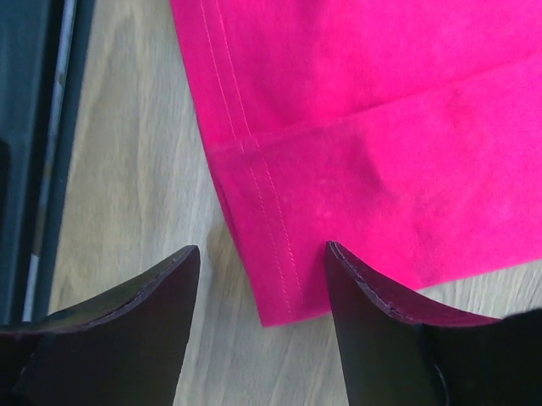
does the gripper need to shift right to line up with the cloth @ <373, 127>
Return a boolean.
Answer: true
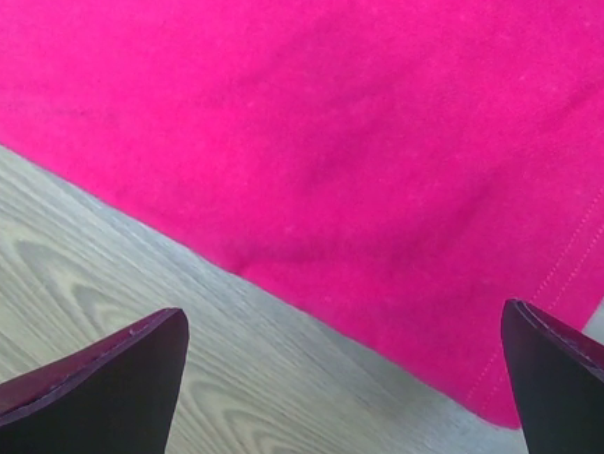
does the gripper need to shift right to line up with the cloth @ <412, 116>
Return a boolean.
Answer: true
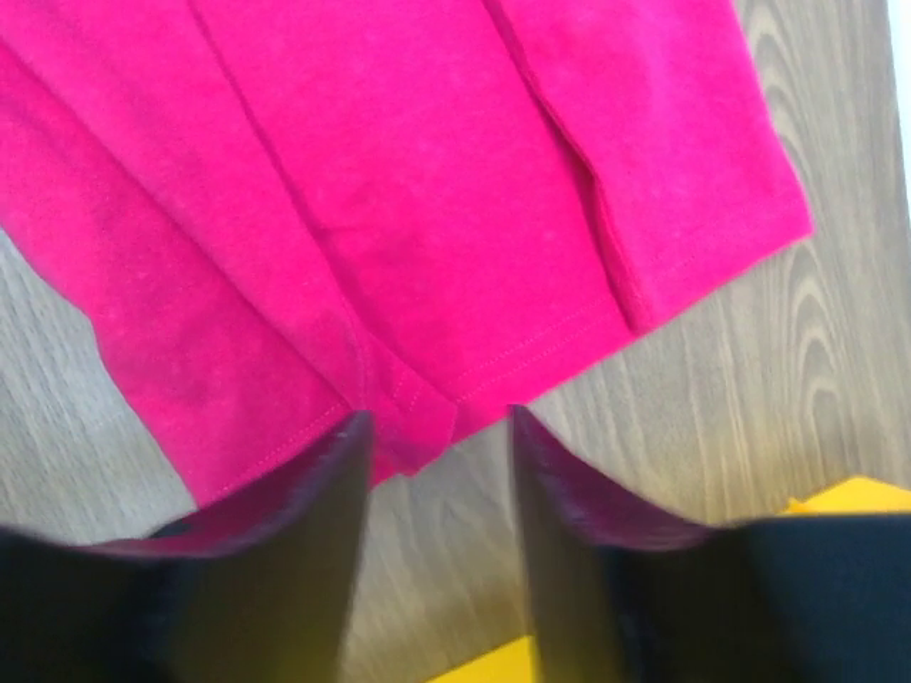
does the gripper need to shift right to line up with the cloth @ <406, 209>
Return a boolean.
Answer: false
